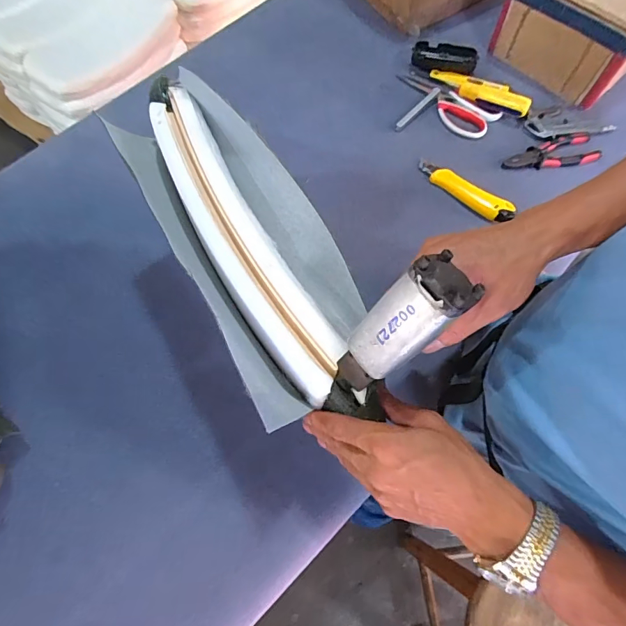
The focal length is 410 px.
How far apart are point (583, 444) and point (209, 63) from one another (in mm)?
797

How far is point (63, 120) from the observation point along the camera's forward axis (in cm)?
122.1

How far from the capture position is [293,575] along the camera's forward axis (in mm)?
468

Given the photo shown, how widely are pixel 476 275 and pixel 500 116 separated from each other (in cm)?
52.4

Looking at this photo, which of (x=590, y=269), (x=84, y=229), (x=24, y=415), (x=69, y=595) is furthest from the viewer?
(x=84, y=229)

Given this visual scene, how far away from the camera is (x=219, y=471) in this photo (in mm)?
490

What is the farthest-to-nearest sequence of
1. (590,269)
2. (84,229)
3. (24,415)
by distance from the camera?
(84,229) → (24,415) → (590,269)

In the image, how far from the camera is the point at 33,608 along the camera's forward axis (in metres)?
0.448

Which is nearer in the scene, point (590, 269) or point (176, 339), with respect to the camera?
point (590, 269)

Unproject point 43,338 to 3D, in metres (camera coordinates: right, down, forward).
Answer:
(-0.375, 0.035, 0.576)

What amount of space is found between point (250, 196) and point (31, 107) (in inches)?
63.25

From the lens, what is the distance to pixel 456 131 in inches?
26.96

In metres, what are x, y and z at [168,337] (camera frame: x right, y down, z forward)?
(-0.189, 0.031, 0.542)

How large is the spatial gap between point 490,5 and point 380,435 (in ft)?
2.840

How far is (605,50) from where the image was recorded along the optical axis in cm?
61.4

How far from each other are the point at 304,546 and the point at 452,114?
68.4cm

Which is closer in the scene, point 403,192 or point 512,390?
point 512,390

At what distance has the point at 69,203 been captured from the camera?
2.166 feet

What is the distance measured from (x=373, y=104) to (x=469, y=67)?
0.175 metres

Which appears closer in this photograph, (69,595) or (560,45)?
(69,595)

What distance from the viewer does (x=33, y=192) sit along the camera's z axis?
2.217ft

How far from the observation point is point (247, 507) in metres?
0.475

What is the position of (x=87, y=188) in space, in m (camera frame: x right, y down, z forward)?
(-0.357, -0.197, 0.655)
